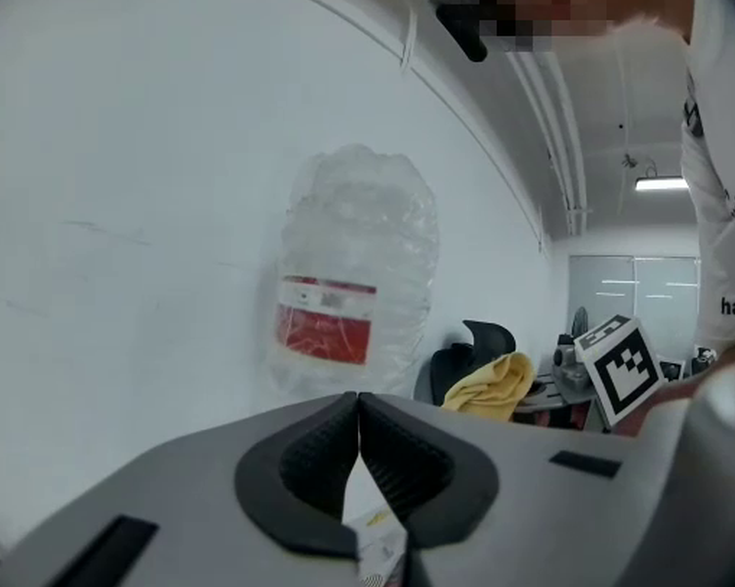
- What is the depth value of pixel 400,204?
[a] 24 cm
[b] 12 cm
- a
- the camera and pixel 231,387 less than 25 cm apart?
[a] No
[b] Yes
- a
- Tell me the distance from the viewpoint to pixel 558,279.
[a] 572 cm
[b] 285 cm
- b
